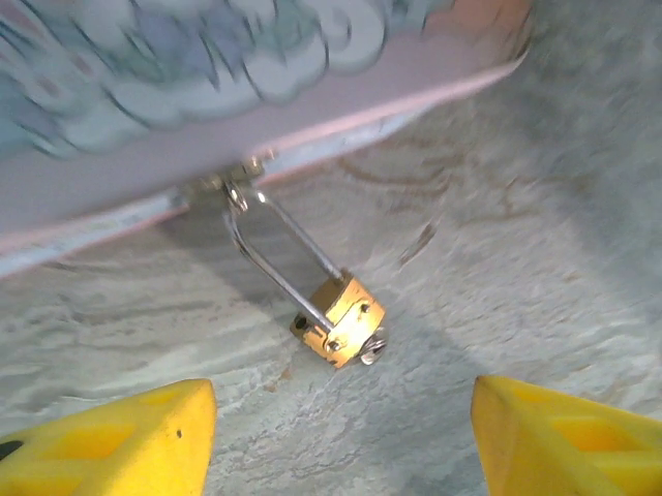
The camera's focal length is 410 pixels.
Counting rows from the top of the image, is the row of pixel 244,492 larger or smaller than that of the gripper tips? larger
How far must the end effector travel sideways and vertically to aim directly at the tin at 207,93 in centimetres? 2.6 to the left; 6.5 up
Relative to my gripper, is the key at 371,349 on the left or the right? right
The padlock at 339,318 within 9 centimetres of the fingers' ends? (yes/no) yes
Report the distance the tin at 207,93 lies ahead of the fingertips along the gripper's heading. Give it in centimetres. 1.4
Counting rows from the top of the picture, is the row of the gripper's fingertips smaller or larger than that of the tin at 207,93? larger
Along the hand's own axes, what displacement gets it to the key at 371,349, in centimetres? 1.2 to the right; 3.6 down; 6.2 forward
